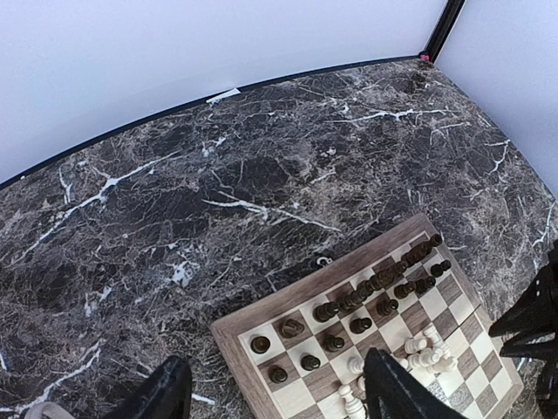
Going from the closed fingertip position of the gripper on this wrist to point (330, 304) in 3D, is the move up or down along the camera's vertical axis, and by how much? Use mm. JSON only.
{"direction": "down", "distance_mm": 32}

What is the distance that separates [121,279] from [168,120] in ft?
0.805

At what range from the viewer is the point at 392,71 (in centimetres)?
56.3

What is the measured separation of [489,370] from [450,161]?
33.7 centimetres

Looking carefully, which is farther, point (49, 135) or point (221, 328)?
point (49, 135)

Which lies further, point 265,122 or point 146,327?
point 265,122

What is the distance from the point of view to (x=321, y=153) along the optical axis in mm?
416

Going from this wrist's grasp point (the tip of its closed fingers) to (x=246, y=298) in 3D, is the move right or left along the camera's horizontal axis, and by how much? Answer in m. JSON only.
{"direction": "left", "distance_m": 0.029}

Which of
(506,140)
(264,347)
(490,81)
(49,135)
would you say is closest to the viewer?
(264,347)

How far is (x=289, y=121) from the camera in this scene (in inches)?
17.41

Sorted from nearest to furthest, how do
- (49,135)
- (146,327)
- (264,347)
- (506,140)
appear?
(264,347), (146,327), (49,135), (506,140)

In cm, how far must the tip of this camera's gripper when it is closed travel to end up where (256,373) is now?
18.1

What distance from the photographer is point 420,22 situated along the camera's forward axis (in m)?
0.564

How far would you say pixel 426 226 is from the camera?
340mm

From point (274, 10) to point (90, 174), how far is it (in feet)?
1.205

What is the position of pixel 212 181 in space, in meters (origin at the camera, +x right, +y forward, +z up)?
(-0.075, 0.375, 0.037)

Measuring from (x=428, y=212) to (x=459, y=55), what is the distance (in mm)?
537

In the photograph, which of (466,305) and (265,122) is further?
(265,122)

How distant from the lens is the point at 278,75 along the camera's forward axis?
517 mm

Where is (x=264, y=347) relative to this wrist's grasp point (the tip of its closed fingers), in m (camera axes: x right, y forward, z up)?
(-0.009, 0.161, -0.070)

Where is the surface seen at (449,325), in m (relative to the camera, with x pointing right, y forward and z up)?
(0.201, 0.281, -0.129)

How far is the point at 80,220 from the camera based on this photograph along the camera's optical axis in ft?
1.078

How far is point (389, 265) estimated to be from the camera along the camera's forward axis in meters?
0.310

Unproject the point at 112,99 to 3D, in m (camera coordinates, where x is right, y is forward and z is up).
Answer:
(-0.238, 0.382, 0.165)

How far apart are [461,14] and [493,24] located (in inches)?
3.76

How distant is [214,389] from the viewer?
0.840 feet

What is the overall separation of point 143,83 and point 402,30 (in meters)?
0.572
